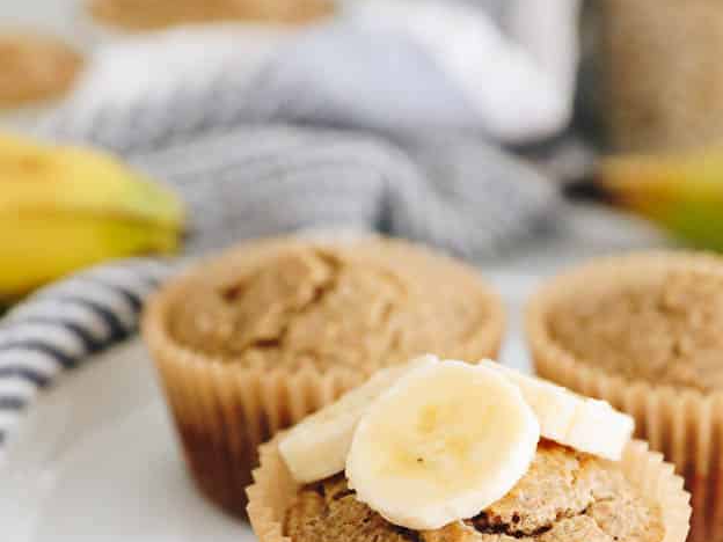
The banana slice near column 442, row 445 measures 3.1 centimetres across.
